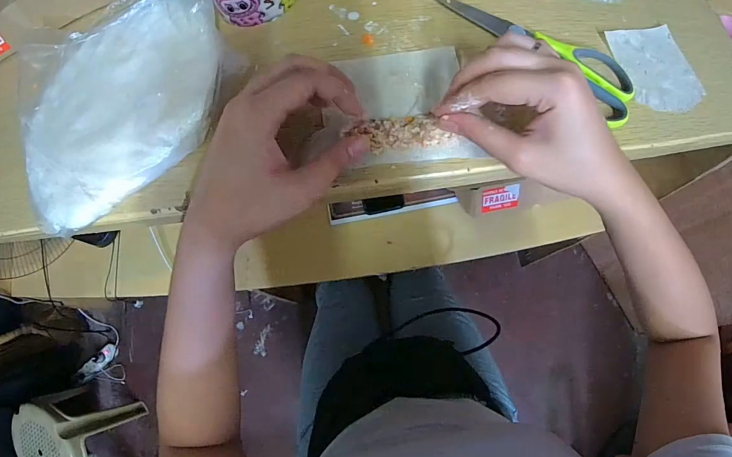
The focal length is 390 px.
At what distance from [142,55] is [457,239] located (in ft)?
2.03

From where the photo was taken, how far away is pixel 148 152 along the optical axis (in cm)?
25.5

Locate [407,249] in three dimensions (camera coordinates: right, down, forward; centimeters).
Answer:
(7.8, 4.0, 73.4)

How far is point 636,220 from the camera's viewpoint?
0.738ft

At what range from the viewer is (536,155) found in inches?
8.40

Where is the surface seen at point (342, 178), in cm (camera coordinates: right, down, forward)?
(-1.6, -3.5, 27.4)

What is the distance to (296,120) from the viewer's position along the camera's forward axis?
0.28 metres

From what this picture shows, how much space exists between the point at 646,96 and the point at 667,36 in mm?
111

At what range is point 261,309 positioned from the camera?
1216 mm

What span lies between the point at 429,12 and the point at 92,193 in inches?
12.65

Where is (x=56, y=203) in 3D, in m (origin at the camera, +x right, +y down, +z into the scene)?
(-0.253, -0.011, 0.248)

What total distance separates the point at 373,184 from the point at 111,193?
20.1cm

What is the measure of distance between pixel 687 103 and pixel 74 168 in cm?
56.6

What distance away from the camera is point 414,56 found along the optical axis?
288mm

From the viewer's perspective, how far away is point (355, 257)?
731 millimetres

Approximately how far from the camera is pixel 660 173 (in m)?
0.48

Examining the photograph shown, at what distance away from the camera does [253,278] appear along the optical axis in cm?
73.6
